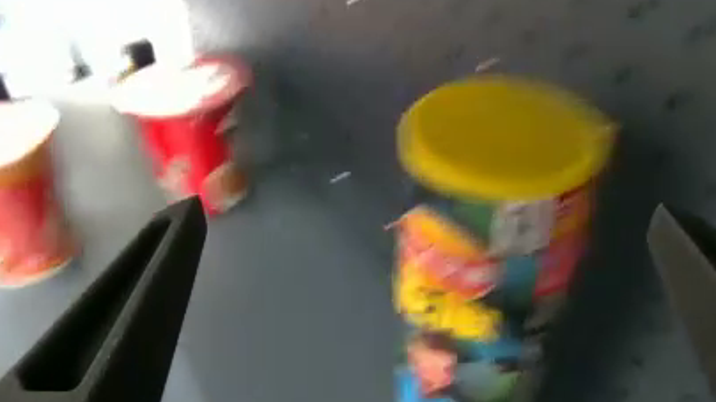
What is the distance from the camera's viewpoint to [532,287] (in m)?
0.222

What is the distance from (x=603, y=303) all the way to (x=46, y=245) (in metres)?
0.379

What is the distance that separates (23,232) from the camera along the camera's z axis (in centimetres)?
41.2

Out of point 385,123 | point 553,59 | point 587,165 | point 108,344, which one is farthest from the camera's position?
point 385,123

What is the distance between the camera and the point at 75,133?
2.000ft

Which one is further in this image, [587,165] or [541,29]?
[541,29]

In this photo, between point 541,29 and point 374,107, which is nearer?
point 541,29

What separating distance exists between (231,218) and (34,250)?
0.474 ft

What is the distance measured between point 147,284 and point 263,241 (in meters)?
0.379

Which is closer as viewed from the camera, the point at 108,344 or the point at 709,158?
the point at 108,344

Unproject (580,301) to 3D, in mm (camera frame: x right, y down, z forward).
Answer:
(116, 53, 292)

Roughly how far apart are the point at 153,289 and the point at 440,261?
0.473 ft

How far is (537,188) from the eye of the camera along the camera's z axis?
195 millimetres

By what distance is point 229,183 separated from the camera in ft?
1.595

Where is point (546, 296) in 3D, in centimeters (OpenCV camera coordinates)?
(7.6, 3.9, 22.8)

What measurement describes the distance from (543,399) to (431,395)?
10.2cm

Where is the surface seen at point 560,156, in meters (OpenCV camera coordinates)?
(0.072, -0.016, 0.203)

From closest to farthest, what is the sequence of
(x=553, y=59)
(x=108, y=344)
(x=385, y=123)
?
(x=108, y=344), (x=553, y=59), (x=385, y=123)

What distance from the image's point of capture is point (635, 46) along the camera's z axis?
230 mm

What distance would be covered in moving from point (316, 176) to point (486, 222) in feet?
1.066

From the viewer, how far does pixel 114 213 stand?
19.91 inches

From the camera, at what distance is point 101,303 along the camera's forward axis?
0.307 feet

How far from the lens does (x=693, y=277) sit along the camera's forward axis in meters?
0.100
